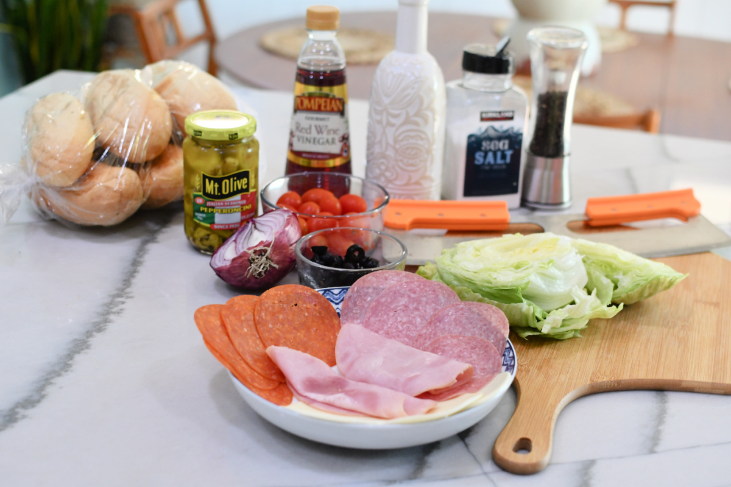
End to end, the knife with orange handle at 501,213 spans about 14 inches.
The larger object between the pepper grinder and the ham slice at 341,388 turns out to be the pepper grinder.
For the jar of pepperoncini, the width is 3 inches.
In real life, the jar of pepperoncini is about 6 inches long.
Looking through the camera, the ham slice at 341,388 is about 33 inches away.
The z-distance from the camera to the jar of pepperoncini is 41 inches.
